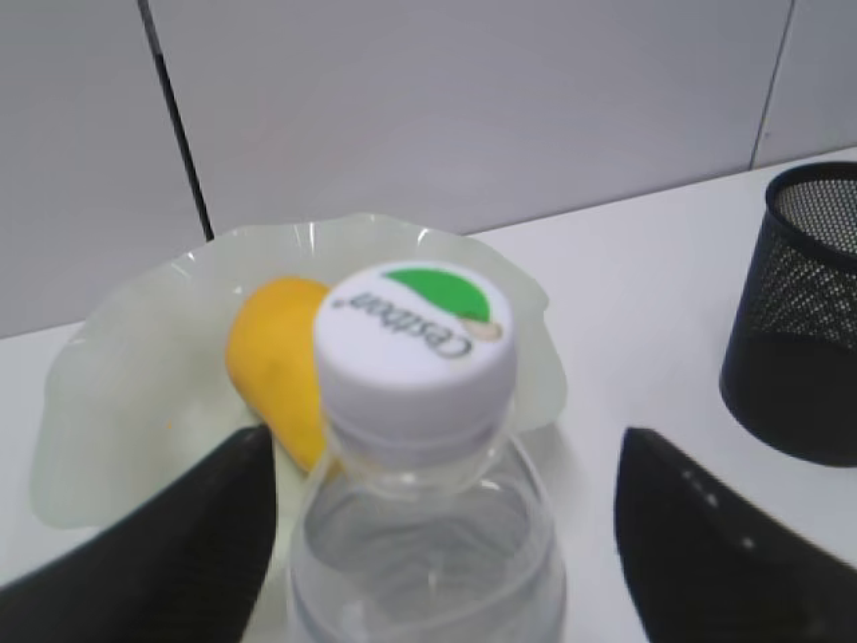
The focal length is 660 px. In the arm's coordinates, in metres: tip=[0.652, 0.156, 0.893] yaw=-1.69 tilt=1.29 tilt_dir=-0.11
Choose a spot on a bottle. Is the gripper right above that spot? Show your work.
Bottle: at (423, 541)
Going straight down, the gripper lands at: (443, 493)
Offset right in the picture ≈ -0.003 m
Offset up in the picture ≈ -0.007 m
Picture right, in the arm's axes = (cos(yaw), sin(yaw)) = (cos(-1.69), sin(-1.69)) = (-0.119, -0.993)
Picture up, in the arm's axes = (-sin(yaw), cos(yaw)) = (0.993, -0.119)
Move = offset right × picture right + offset up × picture up = -0.003 × (-0.119, -0.993) + (-0.007) × (0.993, -0.119) = (-0.007, 0.004) m
Goal = tip + move = (0.652, 0.156) + (-0.007, 0.004) = (0.645, 0.160) m
Distance to move = √((-0.007)² + 0.004²) = 0.008 m
Lined up (within 0.02 m)? 0.008 < 0.02, so yes
